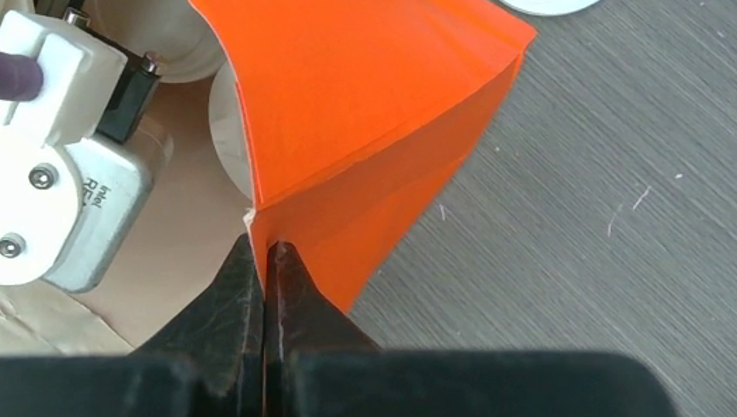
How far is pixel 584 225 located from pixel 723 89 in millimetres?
116

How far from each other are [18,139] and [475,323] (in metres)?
0.296

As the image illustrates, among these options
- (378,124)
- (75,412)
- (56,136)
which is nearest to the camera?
(75,412)

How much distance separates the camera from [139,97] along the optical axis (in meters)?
0.123

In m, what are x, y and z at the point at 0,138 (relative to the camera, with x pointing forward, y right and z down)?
(0.113, -0.074, -0.014)

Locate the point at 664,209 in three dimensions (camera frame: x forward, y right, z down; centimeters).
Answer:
(37.7, 16.8, 0.0)

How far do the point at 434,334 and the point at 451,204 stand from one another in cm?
7.7

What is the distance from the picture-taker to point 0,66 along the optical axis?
95 millimetres

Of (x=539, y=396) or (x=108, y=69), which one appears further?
(x=108, y=69)

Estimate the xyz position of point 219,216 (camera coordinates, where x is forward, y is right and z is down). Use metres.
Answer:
(0.294, -0.074, 0.004)

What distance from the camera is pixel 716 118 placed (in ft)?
1.261

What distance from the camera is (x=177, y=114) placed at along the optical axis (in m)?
0.304

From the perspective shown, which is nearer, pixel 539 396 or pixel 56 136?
pixel 539 396

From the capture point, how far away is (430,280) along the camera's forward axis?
36.9 centimetres

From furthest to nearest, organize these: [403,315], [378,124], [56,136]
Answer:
[403,315] → [378,124] → [56,136]

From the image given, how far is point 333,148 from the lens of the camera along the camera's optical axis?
140mm

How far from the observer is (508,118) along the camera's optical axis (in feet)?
1.247

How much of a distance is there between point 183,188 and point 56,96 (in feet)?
0.616

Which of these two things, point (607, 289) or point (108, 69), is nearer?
point (108, 69)

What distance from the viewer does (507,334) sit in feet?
1.205

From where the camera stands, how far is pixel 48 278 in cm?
12.9

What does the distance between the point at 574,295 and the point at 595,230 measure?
1.56 inches

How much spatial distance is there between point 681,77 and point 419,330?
21.7 centimetres
